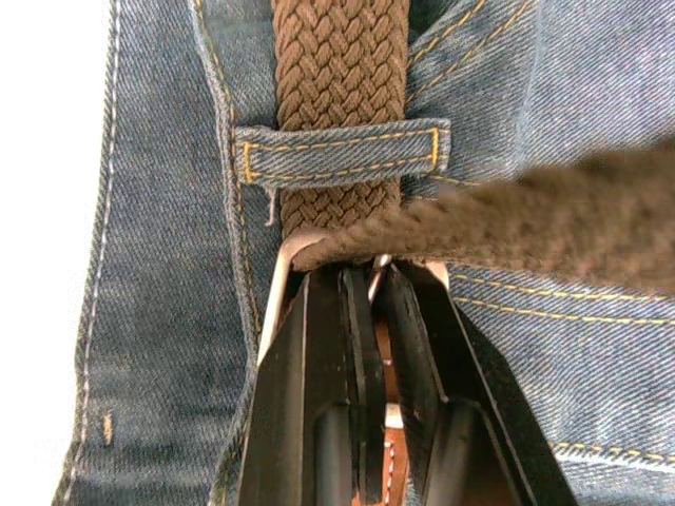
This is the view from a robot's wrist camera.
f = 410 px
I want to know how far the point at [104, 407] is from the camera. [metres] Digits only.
0.103
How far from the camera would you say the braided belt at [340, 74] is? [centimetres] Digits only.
9.5
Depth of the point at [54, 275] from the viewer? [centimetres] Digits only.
11.5
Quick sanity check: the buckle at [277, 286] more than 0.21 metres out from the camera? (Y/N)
N.
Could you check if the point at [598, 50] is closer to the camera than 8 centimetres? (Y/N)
N.
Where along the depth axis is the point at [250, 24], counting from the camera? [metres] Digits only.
0.100
